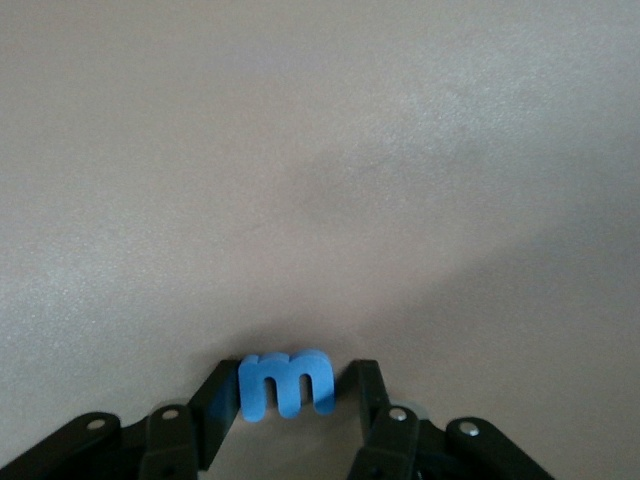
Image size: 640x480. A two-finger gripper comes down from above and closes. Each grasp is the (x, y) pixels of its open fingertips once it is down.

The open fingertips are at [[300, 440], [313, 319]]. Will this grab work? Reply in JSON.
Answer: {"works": true}

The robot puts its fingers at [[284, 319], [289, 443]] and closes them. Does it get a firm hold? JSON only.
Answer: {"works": true}

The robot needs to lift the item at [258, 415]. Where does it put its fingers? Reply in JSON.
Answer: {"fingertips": [[283, 324], [293, 438]]}

